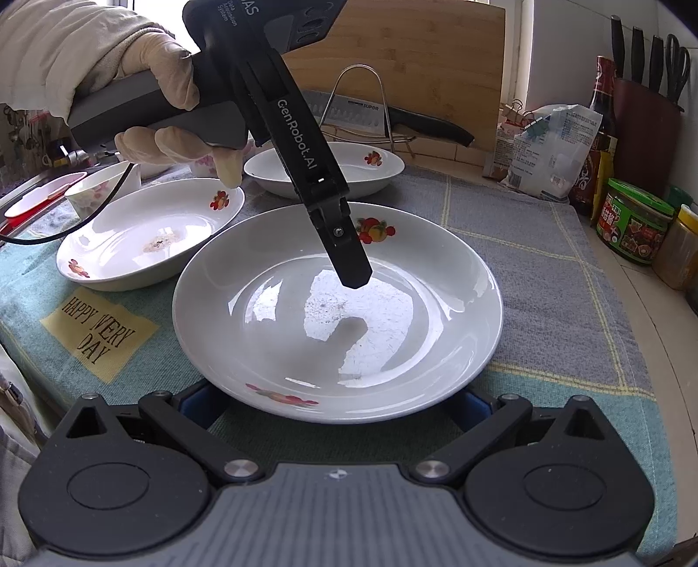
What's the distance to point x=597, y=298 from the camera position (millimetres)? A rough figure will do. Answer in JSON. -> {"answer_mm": 208}
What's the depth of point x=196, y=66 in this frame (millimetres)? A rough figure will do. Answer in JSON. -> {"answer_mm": 132}
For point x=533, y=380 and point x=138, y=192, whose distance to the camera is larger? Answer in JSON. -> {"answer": "point x=138, y=192"}
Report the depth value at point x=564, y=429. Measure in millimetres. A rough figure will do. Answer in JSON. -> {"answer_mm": 60}
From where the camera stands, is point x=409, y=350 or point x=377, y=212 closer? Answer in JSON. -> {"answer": "point x=409, y=350"}
